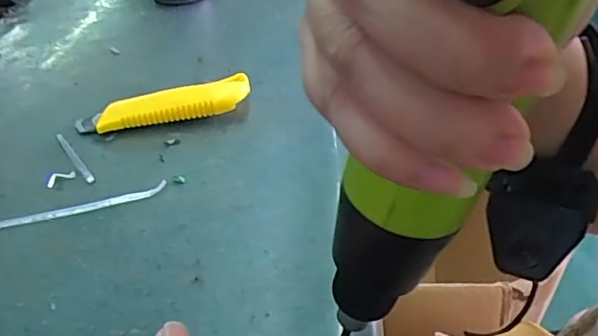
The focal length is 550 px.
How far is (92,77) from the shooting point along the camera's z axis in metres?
0.552

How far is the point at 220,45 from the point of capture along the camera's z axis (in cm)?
58.9

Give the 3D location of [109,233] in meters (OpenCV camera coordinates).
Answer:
(-0.130, 0.044, 0.375)

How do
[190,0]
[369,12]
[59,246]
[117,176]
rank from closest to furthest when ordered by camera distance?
[369,12] < [59,246] < [117,176] < [190,0]

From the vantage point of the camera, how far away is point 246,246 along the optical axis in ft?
1.194

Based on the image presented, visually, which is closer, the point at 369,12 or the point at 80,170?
the point at 369,12

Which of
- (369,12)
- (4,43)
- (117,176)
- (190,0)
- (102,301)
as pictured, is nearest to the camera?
(369,12)

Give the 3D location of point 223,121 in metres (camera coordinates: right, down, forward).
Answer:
(-0.065, -0.040, 0.479)

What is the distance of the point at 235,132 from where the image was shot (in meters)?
0.468

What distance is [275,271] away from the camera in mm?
347

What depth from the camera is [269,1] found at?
0.679 meters

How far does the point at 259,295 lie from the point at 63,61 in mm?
372

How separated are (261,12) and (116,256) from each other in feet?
1.281

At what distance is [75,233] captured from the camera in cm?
37.7

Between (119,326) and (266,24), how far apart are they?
16.00 inches

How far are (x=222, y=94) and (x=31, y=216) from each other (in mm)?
178

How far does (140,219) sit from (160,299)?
0.248 feet

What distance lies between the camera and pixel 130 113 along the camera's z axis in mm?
466

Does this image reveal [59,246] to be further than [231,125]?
No

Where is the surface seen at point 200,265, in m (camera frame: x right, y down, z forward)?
(-0.063, 0.062, 0.352)

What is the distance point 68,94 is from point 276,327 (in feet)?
1.103

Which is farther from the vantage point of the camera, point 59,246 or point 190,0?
point 190,0

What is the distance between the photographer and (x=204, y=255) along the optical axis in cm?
36.0
